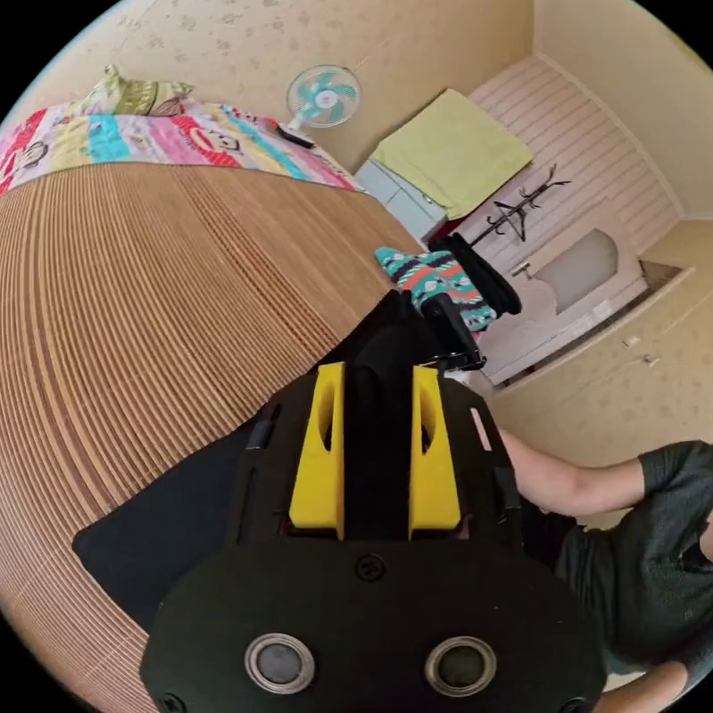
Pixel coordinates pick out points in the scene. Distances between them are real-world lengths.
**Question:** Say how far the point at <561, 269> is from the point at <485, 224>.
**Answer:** 92.4 centimetres

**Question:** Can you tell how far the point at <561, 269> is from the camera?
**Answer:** 192.8 centimetres

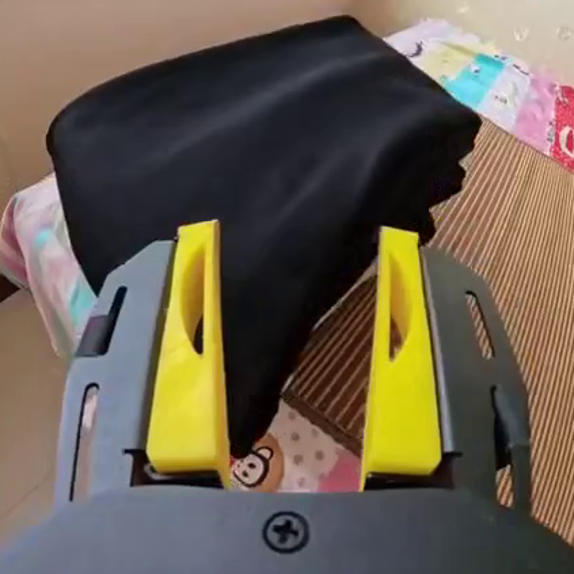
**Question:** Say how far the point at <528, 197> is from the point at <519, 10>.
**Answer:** 133.0 centimetres

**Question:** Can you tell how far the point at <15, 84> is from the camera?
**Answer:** 74.8 centimetres

